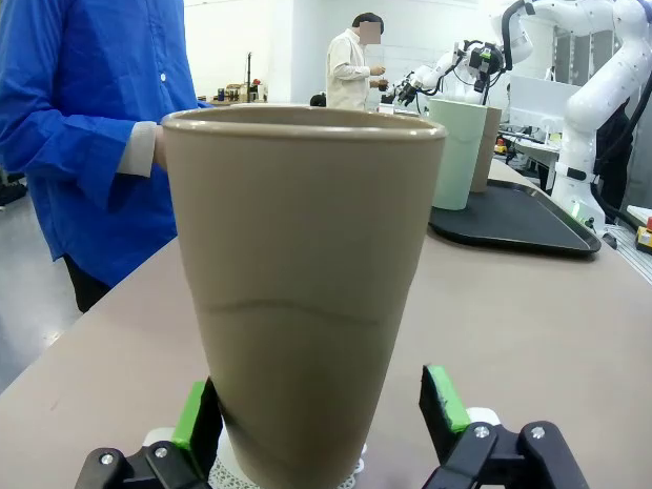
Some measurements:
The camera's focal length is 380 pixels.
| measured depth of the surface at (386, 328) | 0.115 m |
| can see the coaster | yep |
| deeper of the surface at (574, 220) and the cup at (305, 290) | the surface at (574, 220) |
